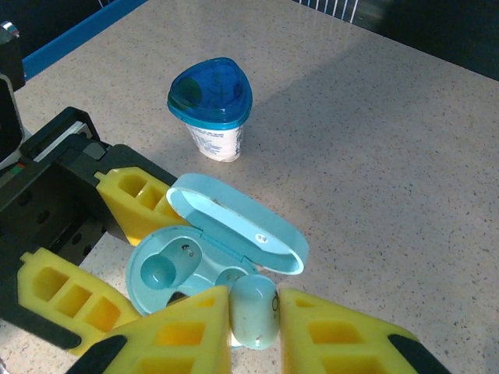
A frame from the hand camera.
<question>Which direction, right or left, would a camera pan that heads away from the case at pixel (168,269)?</question>
<answer>right</answer>
<question>If a torch held at the camera lights two identical objects, which ends up lit more strongly, the blue lid or the pale-blue earbud at pixel (255,309)?</question>
<answer>the pale-blue earbud</answer>
